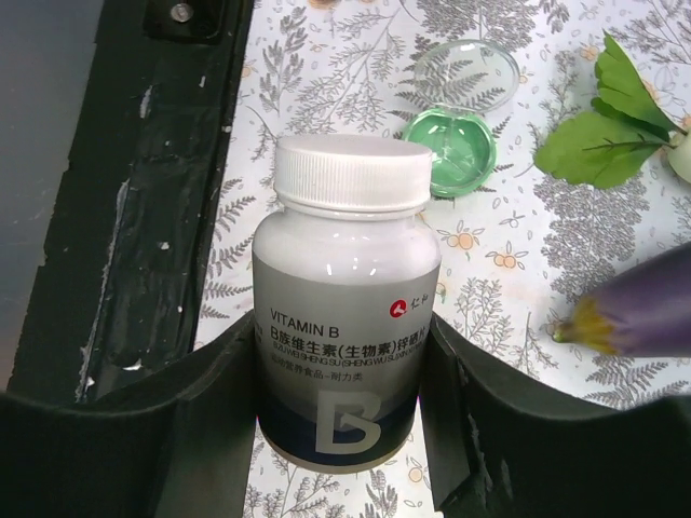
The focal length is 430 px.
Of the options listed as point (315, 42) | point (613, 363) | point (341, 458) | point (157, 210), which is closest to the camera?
point (341, 458)

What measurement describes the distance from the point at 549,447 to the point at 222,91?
379 millimetres

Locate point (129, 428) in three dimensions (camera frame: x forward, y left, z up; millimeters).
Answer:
(53, 28, -21)

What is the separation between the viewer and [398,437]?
0.393 ft

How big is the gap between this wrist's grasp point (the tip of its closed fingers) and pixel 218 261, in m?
0.202

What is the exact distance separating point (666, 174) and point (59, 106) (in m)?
0.508

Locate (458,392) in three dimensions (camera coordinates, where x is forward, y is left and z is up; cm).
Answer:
(9.2, -2.4, -2.8)

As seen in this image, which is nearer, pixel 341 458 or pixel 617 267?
pixel 341 458

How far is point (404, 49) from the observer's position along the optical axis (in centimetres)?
36.8

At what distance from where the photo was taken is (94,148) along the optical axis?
34.9cm

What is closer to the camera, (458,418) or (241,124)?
(458,418)

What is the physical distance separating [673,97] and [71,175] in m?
0.506

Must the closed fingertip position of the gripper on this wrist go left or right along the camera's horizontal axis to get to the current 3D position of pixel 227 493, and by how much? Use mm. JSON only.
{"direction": "left", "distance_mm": 26}

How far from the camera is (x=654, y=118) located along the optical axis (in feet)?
1.027

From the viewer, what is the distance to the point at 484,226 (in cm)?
33.0

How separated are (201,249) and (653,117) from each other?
357 mm

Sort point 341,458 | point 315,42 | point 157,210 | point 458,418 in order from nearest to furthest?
1. point 458,418
2. point 341,458
3. point 157,210
4. point 315,42

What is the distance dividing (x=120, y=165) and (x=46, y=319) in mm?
133

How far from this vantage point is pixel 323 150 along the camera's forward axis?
9.3 cm

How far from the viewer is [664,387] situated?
0.301 m

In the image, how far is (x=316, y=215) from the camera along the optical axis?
0.096 metres

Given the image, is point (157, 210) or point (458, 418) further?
point (157, 210)

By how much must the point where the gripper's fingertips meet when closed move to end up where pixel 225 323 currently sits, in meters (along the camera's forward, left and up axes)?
(0.165, 0.088, -0.025)

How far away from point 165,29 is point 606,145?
38.6 cm

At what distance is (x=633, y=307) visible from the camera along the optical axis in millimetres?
263

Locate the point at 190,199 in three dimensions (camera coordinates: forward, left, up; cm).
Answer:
(34.0, 12.5, 5.2)

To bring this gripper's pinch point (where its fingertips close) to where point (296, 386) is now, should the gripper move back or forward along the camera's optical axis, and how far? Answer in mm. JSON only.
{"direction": "back", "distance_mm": 42}
